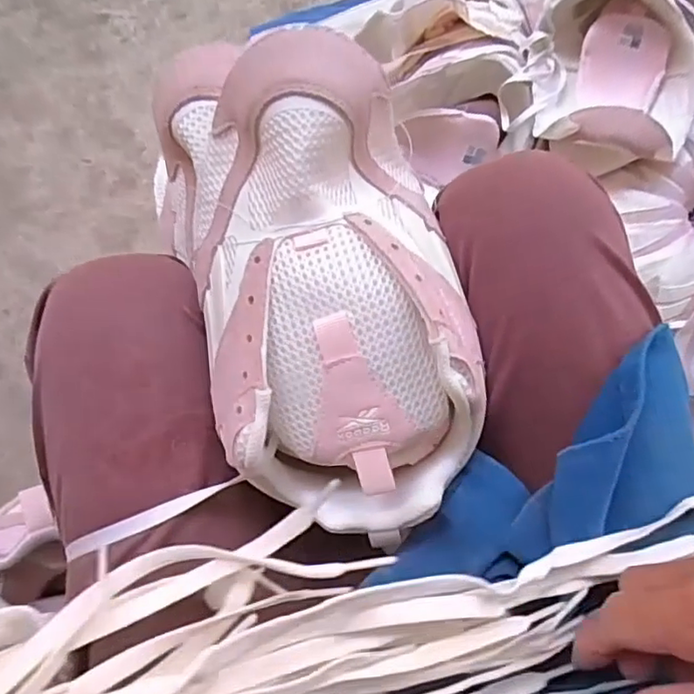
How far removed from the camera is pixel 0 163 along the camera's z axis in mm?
888

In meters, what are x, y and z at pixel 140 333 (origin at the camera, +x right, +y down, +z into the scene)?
(-0.103, -0.007, 0.297)

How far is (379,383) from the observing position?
0.267 metres

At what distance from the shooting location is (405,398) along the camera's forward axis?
0.270m

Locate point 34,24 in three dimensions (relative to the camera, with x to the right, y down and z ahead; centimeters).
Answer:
(-49.5, -51.0, 94.7)

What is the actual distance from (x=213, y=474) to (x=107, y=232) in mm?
643

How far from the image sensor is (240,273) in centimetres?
28.0

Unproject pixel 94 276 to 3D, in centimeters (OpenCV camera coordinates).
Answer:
(-13.0, -3.6, 30.7)

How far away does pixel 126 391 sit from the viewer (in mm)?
283

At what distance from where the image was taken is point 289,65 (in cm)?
25.8

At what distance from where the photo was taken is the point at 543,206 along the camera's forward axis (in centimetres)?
28.7

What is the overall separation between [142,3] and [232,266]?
0.904 m

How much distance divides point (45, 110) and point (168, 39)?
0.217 metres

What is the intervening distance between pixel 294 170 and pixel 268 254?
0.128 ft

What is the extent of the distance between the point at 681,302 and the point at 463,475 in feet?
1.498

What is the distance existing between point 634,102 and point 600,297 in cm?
48.6

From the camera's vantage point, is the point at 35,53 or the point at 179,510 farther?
the point at 35,53

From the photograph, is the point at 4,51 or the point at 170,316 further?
the point at 4,51

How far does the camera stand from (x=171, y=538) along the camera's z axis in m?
0.285

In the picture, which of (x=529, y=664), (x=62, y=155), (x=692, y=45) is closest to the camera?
(x=529, y=664)

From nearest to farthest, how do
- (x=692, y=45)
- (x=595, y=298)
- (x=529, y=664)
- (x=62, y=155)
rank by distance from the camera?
(x=529, y=664), (x=595, y=298), (x=692, y=45), (x=62, y=155)

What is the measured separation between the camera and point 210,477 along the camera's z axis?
0.299 metres
